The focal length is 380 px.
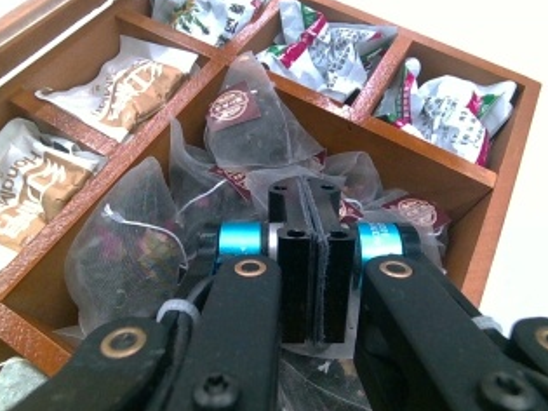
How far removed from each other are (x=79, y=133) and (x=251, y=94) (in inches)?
2.66

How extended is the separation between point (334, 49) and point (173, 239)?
0.383ft

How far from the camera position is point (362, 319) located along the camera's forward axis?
0.080 m

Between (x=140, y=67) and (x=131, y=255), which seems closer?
(x=131, y=255)

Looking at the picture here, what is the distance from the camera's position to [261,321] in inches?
2.39

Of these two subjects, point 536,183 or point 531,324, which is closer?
point 531,324

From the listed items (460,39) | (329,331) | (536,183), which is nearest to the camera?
(329,331)

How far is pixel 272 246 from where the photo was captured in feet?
0.293

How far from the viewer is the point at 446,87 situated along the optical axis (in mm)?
168

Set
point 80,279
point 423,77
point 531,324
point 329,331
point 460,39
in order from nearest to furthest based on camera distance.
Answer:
point 531,324 < point 329,331 < point 80,279 < point 423,77 < point 460,39

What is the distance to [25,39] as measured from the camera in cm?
14.9

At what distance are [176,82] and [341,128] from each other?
7.3 cm

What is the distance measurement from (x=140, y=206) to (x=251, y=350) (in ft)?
0.292

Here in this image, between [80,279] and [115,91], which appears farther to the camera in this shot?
[115,91]

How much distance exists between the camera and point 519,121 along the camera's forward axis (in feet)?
0.521

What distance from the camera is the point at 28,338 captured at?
0.106 meters

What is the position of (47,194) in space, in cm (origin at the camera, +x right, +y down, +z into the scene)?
(-8.2, -0.4, 13.5)

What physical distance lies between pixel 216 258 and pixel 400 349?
4.6 cm

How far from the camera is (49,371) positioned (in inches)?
4.03

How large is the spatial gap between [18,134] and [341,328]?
0.143 meters

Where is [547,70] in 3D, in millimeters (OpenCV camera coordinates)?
(181, -89, 251)

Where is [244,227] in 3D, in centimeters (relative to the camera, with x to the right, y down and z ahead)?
(-0.7, 0.5, 9.4)

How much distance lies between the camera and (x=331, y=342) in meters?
0.090
